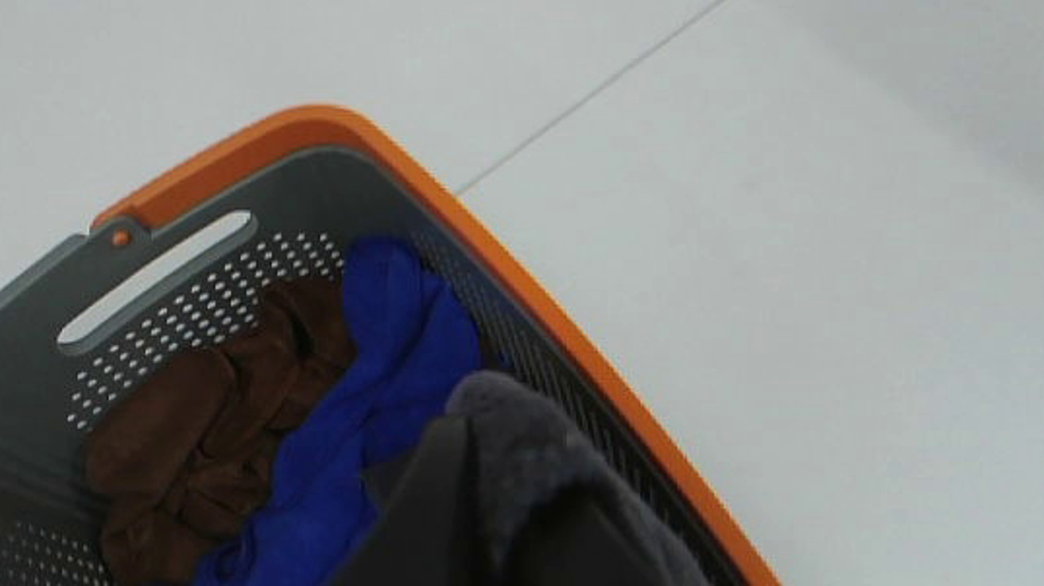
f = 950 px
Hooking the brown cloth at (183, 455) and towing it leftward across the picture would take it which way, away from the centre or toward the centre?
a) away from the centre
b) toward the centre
a)

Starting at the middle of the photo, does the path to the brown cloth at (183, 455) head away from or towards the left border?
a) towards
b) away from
a)

